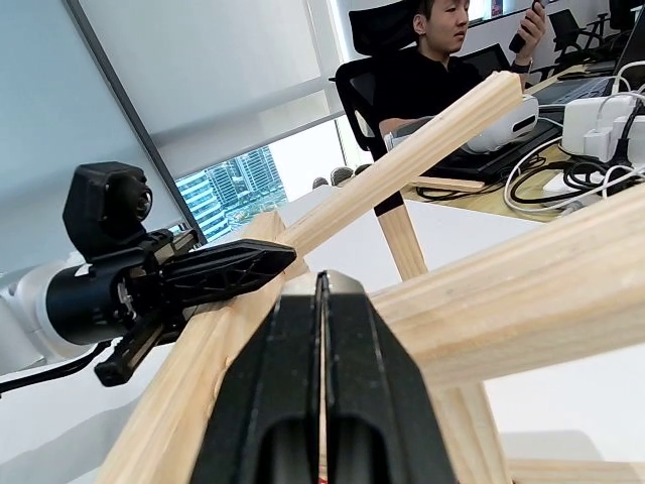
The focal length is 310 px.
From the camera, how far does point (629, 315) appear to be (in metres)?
0.07

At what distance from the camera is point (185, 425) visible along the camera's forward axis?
0.347 ft

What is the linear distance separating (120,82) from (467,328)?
160.5cm

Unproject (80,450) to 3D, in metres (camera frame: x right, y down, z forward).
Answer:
(-0.239, 0.188, 0.298)

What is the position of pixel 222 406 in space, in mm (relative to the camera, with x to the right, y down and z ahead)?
(-20, 29, 60)

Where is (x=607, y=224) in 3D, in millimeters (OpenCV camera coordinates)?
(67, -8, 72)

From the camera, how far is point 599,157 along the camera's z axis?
1.364 feet

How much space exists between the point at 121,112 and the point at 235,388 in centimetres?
155.9

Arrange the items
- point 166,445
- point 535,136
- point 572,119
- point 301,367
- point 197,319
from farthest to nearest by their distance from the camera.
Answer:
point 535,136 > point 572,119 > point 197,319 > point 166,445 > point 301,367

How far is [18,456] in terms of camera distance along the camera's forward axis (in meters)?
0.31

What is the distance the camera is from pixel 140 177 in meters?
0.17

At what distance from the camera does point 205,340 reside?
13.9 centimetres

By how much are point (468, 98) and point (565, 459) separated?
0.757 feet

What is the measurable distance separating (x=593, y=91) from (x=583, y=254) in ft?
3.49

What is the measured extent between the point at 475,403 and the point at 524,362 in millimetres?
34

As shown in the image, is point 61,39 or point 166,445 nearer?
point 166,445

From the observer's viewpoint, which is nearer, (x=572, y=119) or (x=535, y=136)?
(x=572, y=119)

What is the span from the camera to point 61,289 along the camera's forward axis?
16.8cm

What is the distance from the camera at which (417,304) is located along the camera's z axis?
0.09 m

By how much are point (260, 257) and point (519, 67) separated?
121.1cm

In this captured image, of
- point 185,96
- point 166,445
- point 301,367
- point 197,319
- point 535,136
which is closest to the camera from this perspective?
point 301,367

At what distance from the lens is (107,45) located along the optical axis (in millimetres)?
1172

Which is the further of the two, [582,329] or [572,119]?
[572,119]
